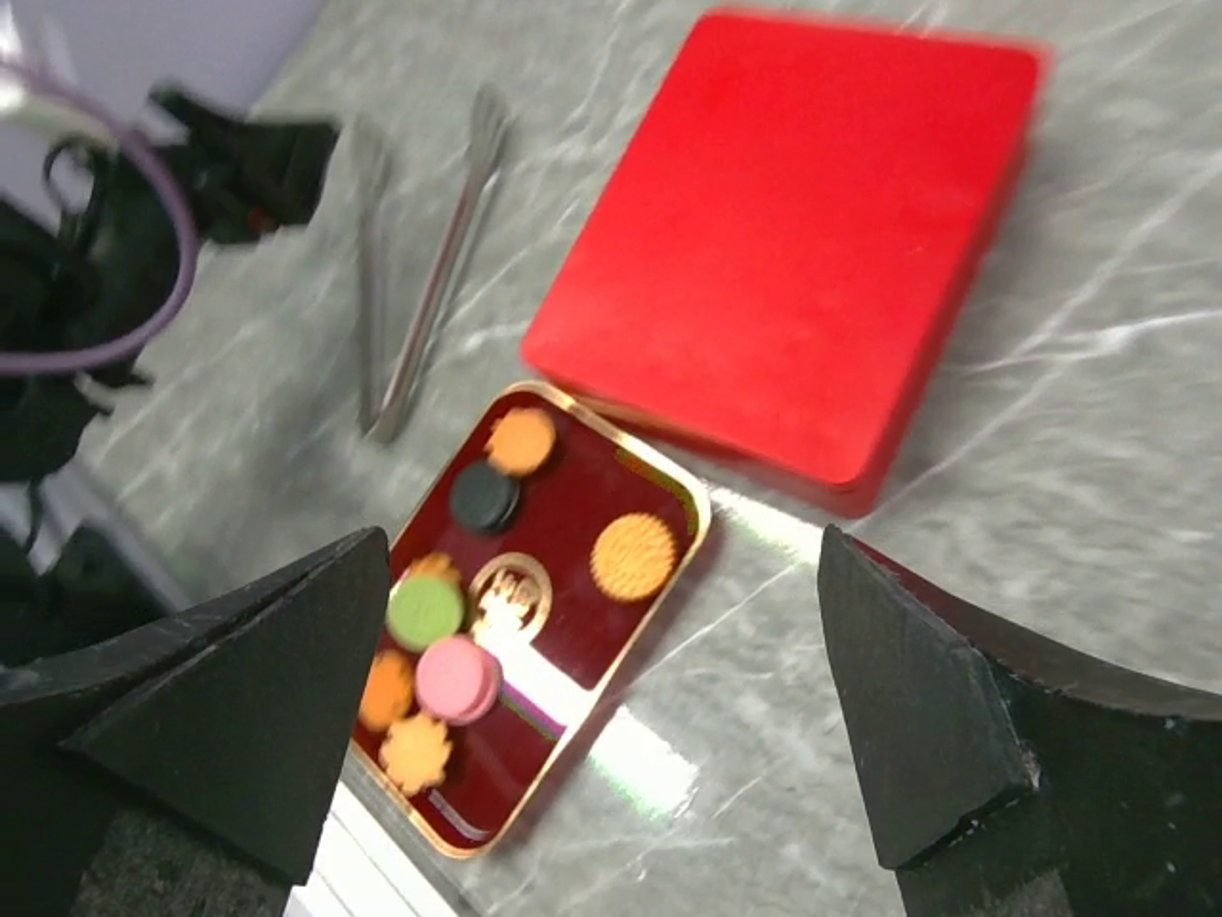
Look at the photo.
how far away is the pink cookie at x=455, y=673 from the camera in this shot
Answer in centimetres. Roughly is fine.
43 centimetres
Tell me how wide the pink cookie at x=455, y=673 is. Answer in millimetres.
50 millimetres
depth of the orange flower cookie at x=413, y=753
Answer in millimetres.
422 millimetres
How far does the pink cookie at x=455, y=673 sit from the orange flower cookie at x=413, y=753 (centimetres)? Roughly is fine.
5 centimetres
